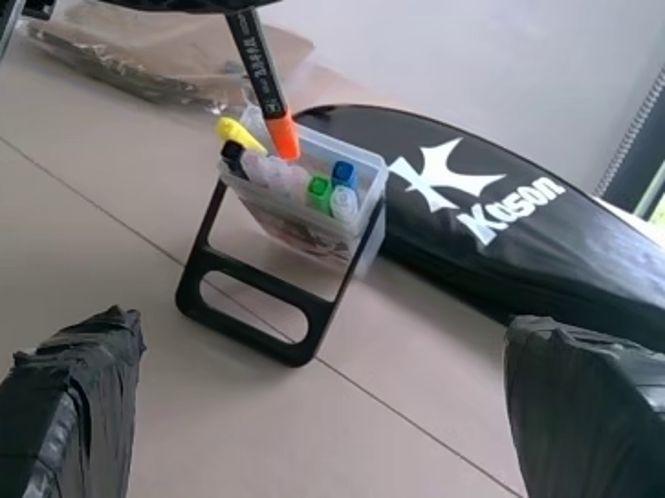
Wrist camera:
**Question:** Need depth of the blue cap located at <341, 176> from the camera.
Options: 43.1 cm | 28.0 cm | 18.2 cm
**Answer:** 28.0 cm

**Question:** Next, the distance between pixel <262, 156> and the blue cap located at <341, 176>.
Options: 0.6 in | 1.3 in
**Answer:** 1.3 in

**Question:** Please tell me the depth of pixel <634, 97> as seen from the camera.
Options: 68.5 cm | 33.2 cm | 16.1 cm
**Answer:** 68.5 cm

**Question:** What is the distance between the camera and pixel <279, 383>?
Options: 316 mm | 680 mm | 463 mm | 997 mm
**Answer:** 316 mm

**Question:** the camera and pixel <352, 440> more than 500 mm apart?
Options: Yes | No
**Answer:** No

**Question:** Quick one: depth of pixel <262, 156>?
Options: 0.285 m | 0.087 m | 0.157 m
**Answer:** 0.285 m

